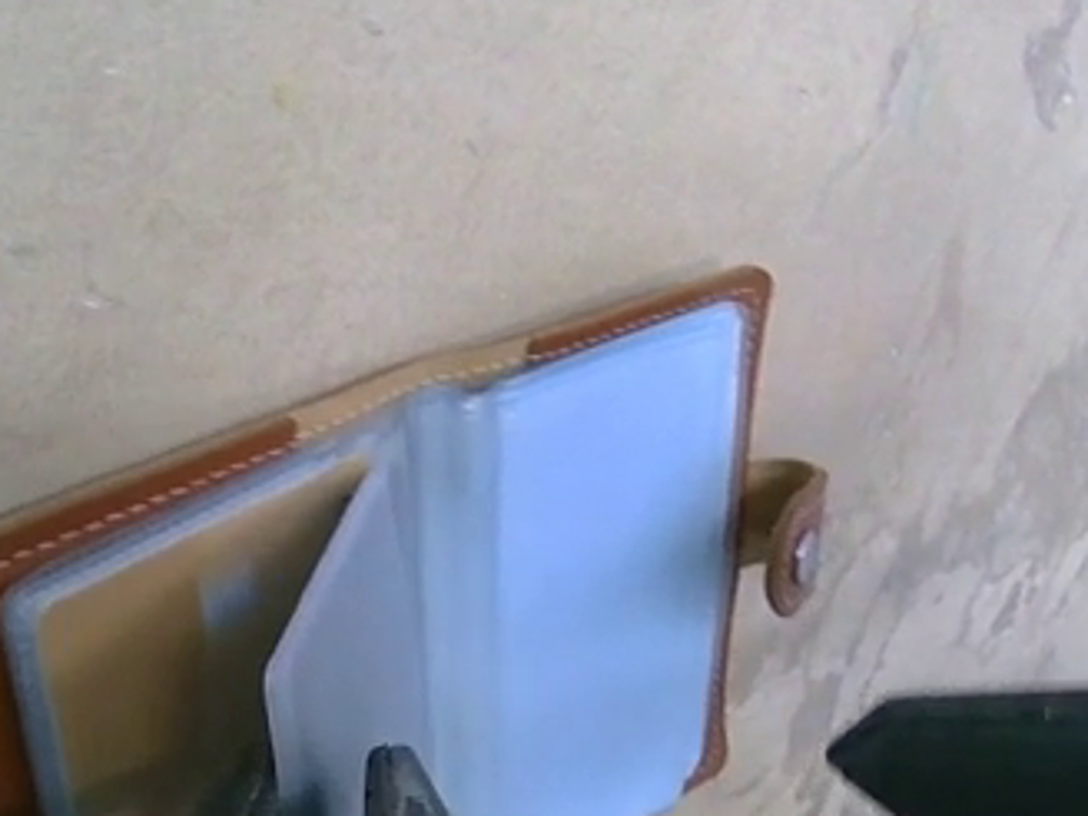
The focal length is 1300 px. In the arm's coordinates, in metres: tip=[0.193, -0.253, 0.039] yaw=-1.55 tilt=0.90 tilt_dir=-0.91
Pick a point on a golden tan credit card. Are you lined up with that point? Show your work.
Golden tan credit card: at (167, 621)
Spot straight below the gripper: (213, 717)
Offset right in the picture: about -0.006 m
Offset up in the picture: about 0.015 m
Picture right, in the arm's axes = (cos(yaw), sin(yaw)) = (cos(-1.55), sin(-1.55)) = (0.021, -1.000)
Picture up, in the arm's axes = (-sin(yaw), cos(yaw)) = (1.000, 0.021)
Move = offset right * picture right + offset up * picture up = -0.006 * (0.021, -1.000) + 0.015 * (1.000, 0.021) = (0.015, 0.006) m
New position = tip + move = (0.193, -0.253) + (0.015, 0.006) = (0.208, -0.247) m
Length of the move = sqrt(0.015^2 + 0.006^2) = 0.016 m
Lined up (within 0.02 m)? 0.016 < 0.02, so yes
